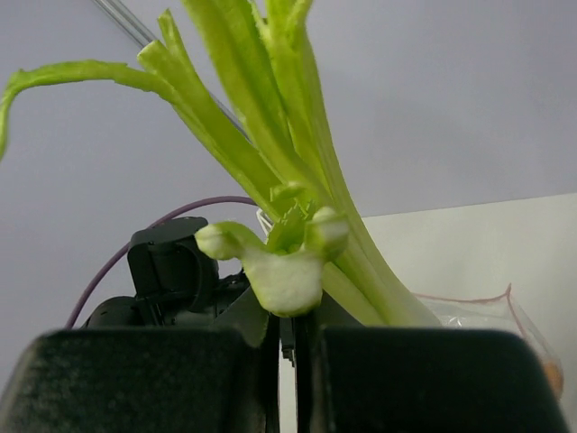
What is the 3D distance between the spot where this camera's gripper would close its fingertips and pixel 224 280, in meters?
0.19

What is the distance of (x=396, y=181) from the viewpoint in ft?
2.62

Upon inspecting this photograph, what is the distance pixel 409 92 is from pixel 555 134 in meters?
0.23

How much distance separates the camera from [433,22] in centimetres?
48.9

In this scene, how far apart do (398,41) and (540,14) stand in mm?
179

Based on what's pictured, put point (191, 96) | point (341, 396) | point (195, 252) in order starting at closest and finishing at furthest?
1. point (341, 396)
2. point (191, 96)
3. point (195, 252)

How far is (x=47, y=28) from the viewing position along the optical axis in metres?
0.68

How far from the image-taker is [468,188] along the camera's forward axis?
71.0 cm

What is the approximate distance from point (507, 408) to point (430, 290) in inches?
27.53

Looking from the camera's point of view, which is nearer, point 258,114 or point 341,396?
point 341,396

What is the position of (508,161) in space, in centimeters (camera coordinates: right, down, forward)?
(38.1, -10.3, 61.5)

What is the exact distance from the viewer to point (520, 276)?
570 mm

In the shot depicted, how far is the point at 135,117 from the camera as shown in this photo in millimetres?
758

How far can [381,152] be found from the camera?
29.28 inches

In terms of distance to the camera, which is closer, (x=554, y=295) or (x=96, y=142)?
(x=554, y=295)

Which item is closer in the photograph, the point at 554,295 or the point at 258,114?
the point at 258,114

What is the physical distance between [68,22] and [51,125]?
0.725ft

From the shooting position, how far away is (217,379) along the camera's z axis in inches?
1.29

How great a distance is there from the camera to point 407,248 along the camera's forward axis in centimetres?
78.6

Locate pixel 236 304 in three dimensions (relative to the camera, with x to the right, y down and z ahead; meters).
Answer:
(-0.015, 0.023, 0.095)

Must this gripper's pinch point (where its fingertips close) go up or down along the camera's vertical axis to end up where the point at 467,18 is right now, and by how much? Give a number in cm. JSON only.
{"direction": "up", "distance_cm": 28.9}

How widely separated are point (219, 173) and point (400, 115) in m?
0.45

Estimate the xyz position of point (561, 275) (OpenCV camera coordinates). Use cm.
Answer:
(40.8, 8.4, 52.9)

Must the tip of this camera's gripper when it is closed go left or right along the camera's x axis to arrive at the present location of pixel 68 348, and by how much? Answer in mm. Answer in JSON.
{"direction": "left", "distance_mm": 19}

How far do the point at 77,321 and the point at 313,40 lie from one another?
2.236 feet

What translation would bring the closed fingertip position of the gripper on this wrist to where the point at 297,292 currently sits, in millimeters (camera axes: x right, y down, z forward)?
(3, -2, -62)

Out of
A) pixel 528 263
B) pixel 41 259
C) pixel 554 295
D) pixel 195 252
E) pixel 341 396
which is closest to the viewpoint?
pixel 341 396
